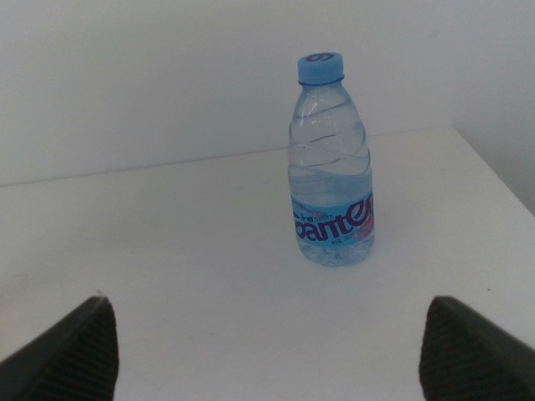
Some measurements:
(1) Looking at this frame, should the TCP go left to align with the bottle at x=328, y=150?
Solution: Nope
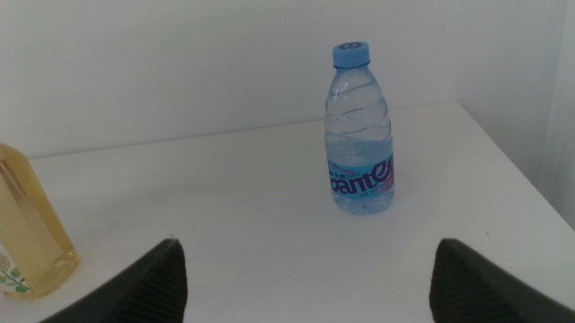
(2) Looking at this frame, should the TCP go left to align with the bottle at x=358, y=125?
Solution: Nope
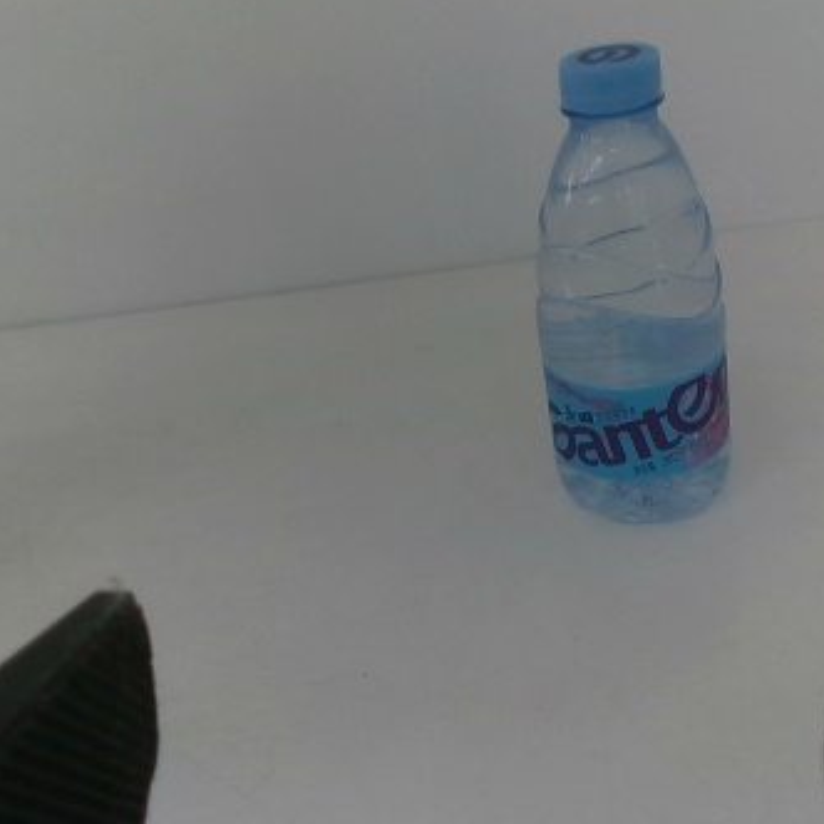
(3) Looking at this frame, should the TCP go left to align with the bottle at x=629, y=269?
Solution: Nope
